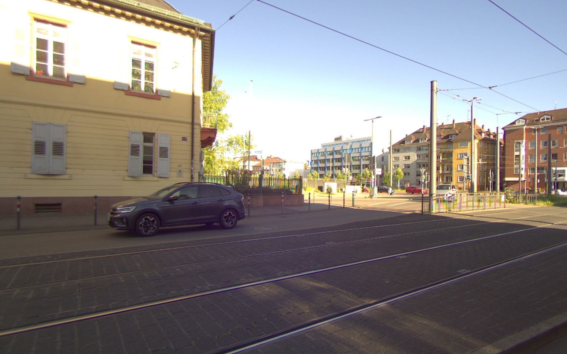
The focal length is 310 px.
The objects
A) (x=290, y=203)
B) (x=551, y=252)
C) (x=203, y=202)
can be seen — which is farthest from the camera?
(x=290, y=203)

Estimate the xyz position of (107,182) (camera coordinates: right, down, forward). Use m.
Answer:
(-7.88, 0.26, 13.89)

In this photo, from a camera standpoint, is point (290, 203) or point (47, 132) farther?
point (290, 203)

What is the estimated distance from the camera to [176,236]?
8.39 metres

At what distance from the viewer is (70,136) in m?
13.2

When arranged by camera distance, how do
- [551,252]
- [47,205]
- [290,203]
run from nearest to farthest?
1. [551,252]
2. [47,205]
3. [290,203]

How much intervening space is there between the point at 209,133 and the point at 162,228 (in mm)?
10364

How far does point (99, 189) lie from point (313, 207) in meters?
10.7

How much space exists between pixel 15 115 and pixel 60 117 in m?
1.43

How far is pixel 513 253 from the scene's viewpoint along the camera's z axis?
20.5 feet

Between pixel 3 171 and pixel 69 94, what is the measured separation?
3.78 metres

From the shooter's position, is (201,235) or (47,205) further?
(47,205)

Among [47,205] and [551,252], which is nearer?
[551,252]

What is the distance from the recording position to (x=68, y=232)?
353 inches

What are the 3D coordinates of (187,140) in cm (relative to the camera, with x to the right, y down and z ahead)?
(-487, -177, 1572)

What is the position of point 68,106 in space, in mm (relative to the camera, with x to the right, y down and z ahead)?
(-9053, -2849, 13136)

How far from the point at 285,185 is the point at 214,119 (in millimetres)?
42662

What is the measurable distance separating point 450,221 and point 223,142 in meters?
53.6

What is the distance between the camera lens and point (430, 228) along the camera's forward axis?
9.51m

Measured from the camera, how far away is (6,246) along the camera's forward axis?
22.9 ft

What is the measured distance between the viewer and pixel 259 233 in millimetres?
8316

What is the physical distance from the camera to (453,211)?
49.1ft

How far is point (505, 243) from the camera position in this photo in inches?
290
